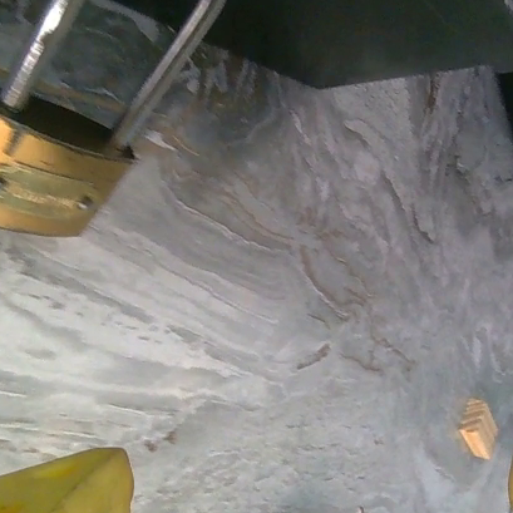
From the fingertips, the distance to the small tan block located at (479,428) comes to 0.357 metres.
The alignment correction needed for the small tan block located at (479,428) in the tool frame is 0.137 metres right and 0.212 metres down.
